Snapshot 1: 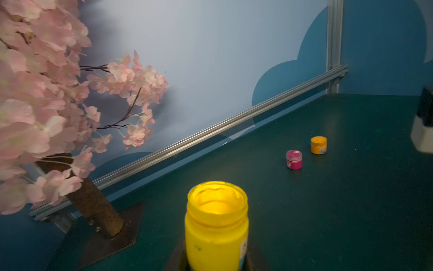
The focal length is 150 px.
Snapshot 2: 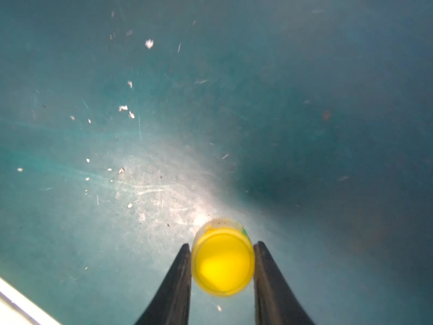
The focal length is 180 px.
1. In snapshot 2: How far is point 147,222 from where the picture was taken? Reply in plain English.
Estimated at 6.8 inches.
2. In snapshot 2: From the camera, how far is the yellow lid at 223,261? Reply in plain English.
Estimated at 3.5 inches.
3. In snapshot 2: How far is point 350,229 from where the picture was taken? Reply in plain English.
That's 6.2 inches.
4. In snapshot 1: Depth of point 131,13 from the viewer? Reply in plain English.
Looks like 16.0 inches.
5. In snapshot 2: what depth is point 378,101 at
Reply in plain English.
Its depth is about 5.9 inches.
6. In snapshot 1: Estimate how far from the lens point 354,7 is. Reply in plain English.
Approximately 20.6 inches.
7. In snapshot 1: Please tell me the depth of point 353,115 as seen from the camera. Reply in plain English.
Its depth is about 18.6 inches.
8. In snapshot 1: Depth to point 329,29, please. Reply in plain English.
Maybe 23.0 inches.
